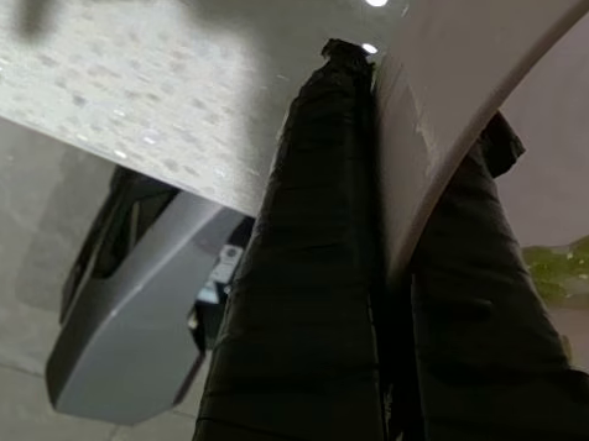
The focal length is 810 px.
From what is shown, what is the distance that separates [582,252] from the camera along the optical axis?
0.172m

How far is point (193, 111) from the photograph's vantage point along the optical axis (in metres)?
0.253

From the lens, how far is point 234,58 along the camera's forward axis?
0.244 m

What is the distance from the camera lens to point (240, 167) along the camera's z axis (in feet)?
0.879

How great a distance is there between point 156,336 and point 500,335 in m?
1.051

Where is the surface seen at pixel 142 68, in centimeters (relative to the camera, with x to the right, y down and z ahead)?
(-4.5, -4.6, 24.1)

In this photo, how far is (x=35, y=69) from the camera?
9.28 inches

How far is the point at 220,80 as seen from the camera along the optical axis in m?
0.248

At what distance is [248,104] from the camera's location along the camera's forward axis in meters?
0.254

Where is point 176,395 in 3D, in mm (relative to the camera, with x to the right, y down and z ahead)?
(-168, 247, 1193)

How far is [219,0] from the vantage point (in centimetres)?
23.2

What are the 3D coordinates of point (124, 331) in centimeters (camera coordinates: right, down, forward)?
(-22.4, 14.3, 109.4)

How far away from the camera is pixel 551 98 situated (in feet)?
0.507

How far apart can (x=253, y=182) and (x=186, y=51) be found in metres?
0.052
